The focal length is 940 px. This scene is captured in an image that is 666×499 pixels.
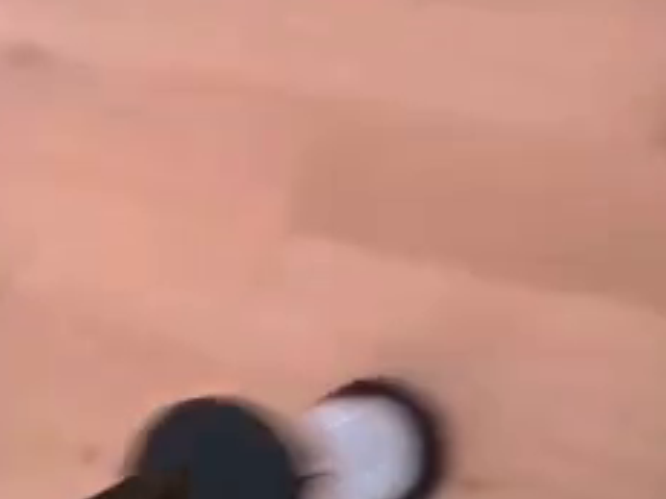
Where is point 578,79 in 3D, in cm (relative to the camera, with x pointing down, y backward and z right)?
(-5.1, -28.1, 7.4)

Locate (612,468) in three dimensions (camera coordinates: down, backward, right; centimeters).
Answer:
(6.5, -26.7, 8.3)

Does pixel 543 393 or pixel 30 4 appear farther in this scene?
pixel 30 4

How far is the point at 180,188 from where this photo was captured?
13.45 inches

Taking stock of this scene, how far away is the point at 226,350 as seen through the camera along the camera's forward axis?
32.8 cm

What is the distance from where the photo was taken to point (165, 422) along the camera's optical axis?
218 millimetres

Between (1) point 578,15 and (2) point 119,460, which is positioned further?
(2) point 119,460

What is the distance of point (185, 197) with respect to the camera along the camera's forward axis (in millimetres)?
340

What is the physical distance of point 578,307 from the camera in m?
0.275

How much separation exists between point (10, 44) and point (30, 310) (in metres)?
0.103

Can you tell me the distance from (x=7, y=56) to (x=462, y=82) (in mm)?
186

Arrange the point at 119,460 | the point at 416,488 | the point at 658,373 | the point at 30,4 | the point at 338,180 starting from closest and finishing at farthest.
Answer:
the point at 658,373
the point at 416,488
the point at 338,180
the point at 119,460
the point at 30,4

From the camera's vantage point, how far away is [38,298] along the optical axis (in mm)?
367

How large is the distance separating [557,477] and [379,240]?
9.4 centimetres

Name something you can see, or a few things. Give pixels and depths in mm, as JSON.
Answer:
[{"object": "hourglass", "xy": [286, 471], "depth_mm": 203}]

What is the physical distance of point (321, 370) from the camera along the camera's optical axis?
0.311 meters

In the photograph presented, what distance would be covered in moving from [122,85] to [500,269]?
0.520ft

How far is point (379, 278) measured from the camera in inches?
12.00
